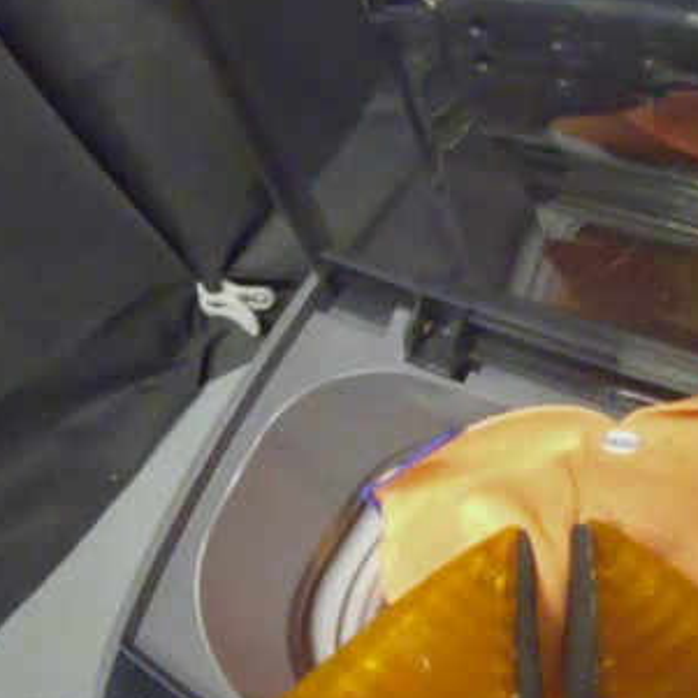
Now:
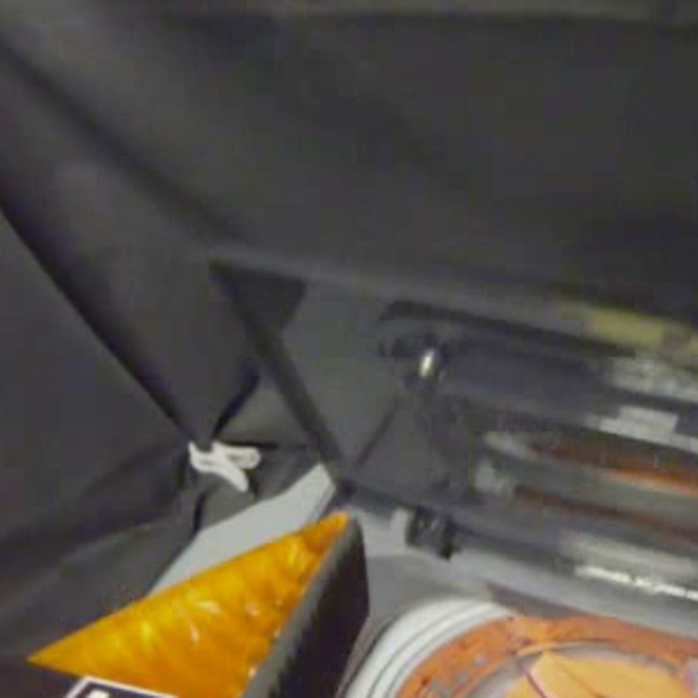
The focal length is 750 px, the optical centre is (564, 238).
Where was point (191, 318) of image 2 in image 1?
[199, 135]
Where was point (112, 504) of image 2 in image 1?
[113, 355]
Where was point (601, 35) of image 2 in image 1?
out of view
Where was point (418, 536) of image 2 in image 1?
[423, 346]
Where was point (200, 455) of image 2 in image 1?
[209, 297]
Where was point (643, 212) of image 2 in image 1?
out of view
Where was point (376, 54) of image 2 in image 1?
out of view
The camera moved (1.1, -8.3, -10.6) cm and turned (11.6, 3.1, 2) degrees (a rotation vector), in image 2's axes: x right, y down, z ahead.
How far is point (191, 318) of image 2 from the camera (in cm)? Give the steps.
Same point in image 1: (199, 135)
Lens distortion: too large to triangulate
Estimated depth ~ 110.3 cm
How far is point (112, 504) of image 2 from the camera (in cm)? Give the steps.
Same point in image 1: (113, 355)
Lens distortion: too large to triangulate
Estimated depth ~ 110.3 cm
